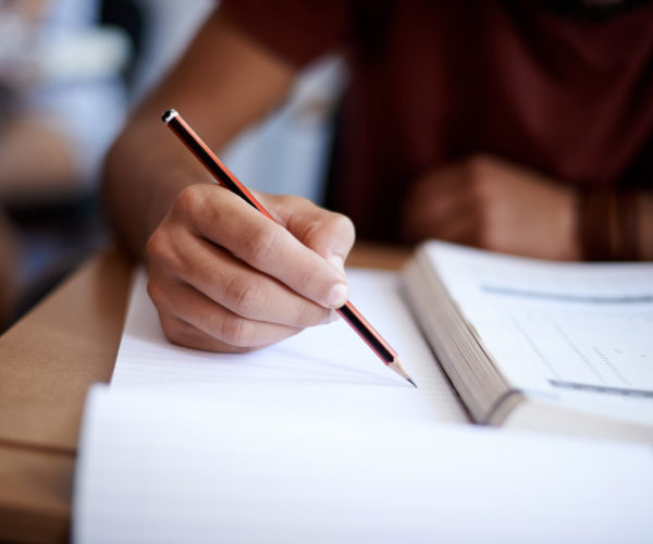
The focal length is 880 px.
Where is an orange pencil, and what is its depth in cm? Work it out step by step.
Position in the image: (250, 199)
Opposite edges: (165, 112), (416, 386)
Span in the image = sqrt((416 - 165)**2 + (386 - 112)**2) = 372 px
Real span ~ 16.0 cm
Distance from the camera = focal length * real span / span in the image = 880 * 16.0 / 372 = 37.8 cm
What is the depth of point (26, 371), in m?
0.371
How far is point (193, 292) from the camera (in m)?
0.384
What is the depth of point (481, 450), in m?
0.311
